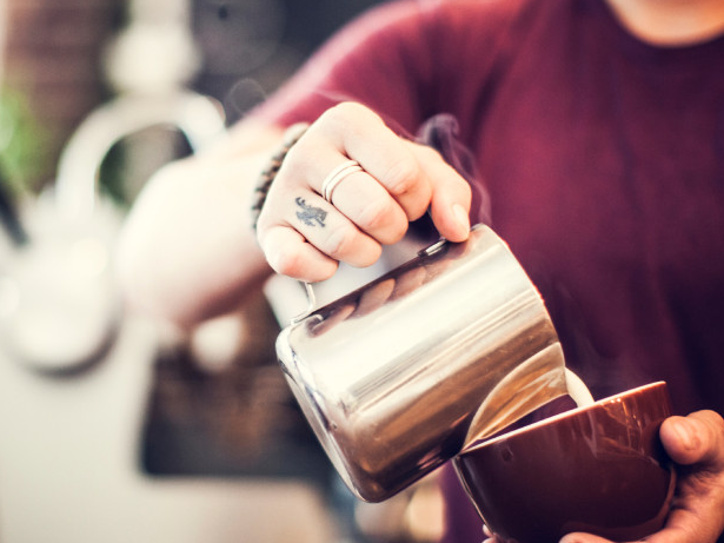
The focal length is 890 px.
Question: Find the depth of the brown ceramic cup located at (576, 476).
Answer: approximately 0.369 m

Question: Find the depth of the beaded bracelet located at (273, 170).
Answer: approximately 0.432 m

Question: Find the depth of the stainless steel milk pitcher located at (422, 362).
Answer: approximately 0.378 m

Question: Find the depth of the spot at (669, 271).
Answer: approximately 0.532 m

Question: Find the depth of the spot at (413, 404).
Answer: approximately 0.375 m

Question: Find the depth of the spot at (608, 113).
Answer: approximately 0.585 m

